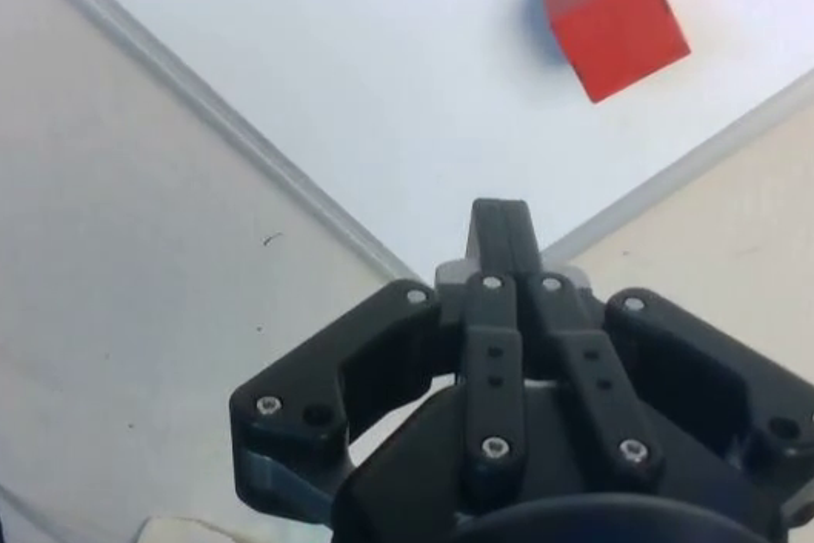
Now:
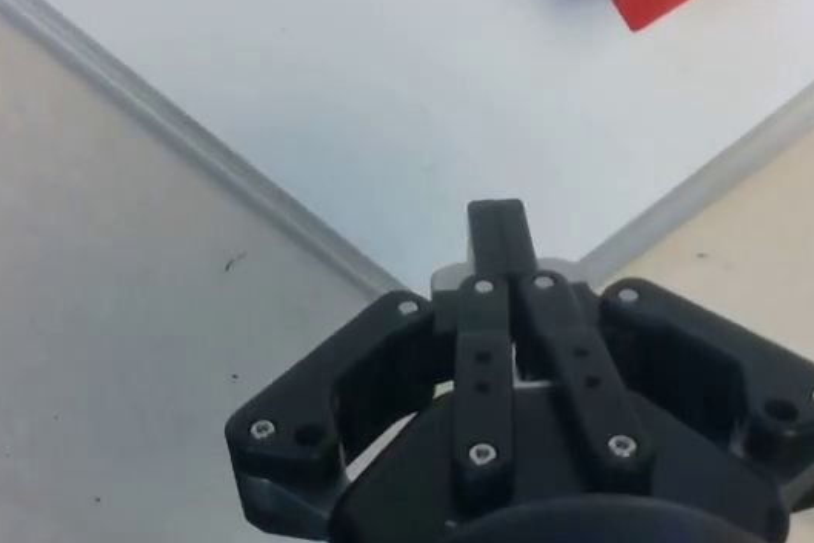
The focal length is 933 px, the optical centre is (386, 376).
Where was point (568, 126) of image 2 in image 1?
[537, 154]
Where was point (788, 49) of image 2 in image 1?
[697, 111]
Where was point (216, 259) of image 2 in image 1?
[258, 237]
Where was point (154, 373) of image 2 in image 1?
[194, 324]
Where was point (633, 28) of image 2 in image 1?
[593, 99]
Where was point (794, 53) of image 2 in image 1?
[701, 113]
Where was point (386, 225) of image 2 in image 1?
[395, 218]
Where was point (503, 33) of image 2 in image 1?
[496, 86]
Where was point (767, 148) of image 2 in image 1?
[678, 178]
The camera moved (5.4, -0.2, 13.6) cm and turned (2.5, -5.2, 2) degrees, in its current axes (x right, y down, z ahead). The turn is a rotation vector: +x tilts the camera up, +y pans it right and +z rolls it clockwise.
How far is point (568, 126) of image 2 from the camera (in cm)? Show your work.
Match in image 1: (537, 154)
Lens distortion: small
With the camera's turn undone = (537, 154) rotated by (-2.5, 5.2, -2) degrees = (616, 186)
Parallax in y = 186 - 126 = 60 px
Pixels from centre = 186 - 376 = -190 px
Depth = (focal length * move down - pixels from centre * move ahead) / parallax = (933 * (-0.2) - (-190) * 13.6) / 60 = (-186.6 - (-2584)) / 60 = 2397.4 / 60 = 40.0 cm
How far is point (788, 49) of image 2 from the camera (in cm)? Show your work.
Match in image 1: (697, 111)
Lens distortion: small
With the camera's turn undone = (697, 111) rotated by (-2.5, 5.2, -2) degrees = (781, 134)
Parallax in y = 134 - 49 = 85 px
Pixels from centre = 134 - 376 = -242 px
Depth = (focal length * move down - pixels from centre * move ahead) / parallax = (933 * (-0.2) - (-242) * 13.6) / 85 = (-186.6 - (-3291.2)) / 85 = 3104.6 / 85 = 36.5 cm
